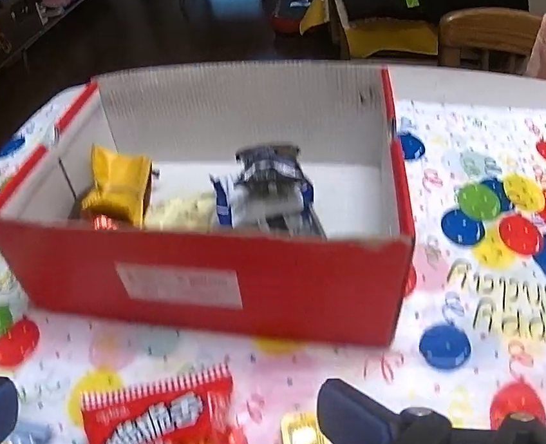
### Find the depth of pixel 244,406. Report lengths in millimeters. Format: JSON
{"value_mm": 297}

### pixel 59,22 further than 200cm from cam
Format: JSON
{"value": true}

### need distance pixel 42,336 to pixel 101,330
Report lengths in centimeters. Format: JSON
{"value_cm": 5.3}

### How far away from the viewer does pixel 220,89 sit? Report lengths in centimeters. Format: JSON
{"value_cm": 44.1}

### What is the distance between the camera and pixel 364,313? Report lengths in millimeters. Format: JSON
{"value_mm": 295}

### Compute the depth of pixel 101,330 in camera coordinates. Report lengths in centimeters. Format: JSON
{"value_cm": 34.7}

